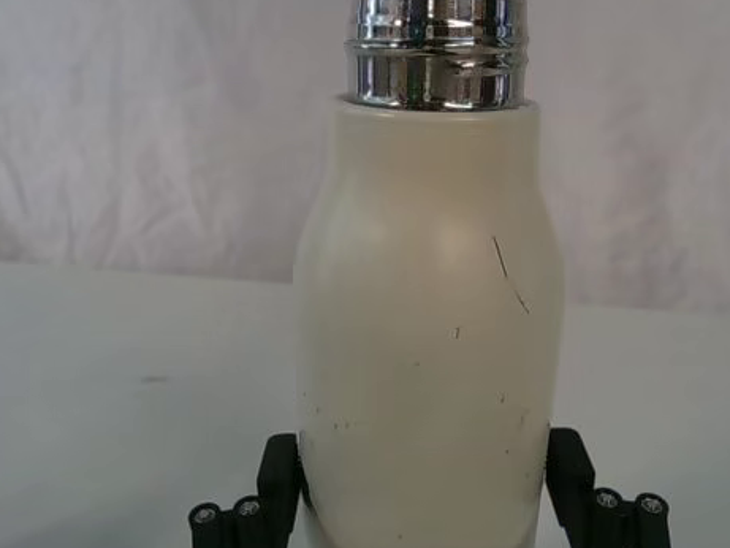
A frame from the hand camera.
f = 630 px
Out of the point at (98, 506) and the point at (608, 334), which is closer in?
the point at (98, 506)

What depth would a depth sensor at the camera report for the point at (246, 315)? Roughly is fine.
20 inches

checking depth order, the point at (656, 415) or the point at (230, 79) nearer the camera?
the point at (656, 415)

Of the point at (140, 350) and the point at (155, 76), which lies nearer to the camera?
the point at (140, 350)

